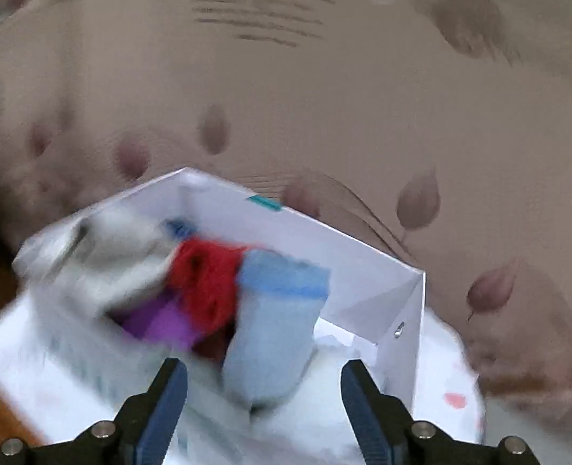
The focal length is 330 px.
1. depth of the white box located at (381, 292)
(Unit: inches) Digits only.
13.4
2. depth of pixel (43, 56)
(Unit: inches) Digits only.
17.0
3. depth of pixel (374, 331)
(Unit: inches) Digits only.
14.3
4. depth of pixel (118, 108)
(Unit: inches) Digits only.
18.0
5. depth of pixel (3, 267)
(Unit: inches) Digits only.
33.0
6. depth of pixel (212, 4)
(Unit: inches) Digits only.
13.8
